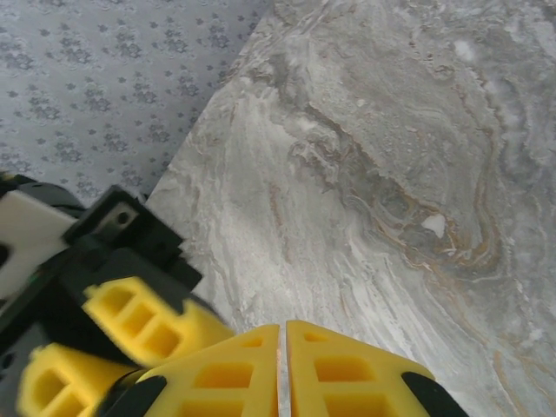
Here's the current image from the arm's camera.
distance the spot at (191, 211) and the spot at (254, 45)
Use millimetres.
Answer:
about 330 millimetres
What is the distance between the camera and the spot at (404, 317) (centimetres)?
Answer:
about 28.5 centimetres
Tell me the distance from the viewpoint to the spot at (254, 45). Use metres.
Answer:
about 0.628 metres
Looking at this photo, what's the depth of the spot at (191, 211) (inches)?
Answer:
about 22.7 inches
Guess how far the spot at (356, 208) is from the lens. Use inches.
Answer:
about 13.9 inches
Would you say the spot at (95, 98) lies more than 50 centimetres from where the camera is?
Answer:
yes
